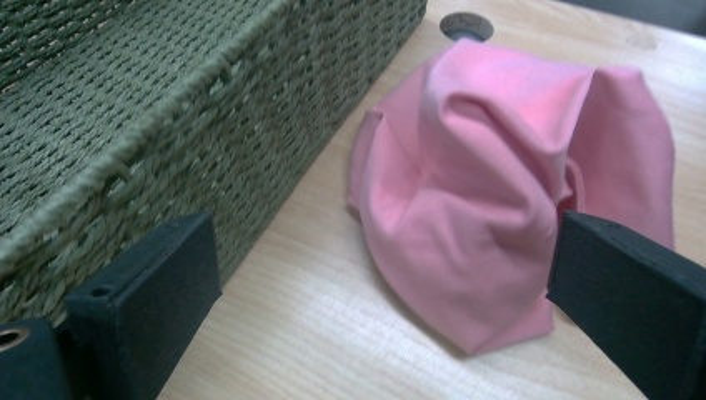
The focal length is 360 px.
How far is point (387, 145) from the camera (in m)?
0.21
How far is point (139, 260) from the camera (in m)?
0.07
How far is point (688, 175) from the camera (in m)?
0.25
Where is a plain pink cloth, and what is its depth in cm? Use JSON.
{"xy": [510, 137], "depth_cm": 14.7}
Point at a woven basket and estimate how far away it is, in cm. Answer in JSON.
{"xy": [177, 102], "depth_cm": 12.2}
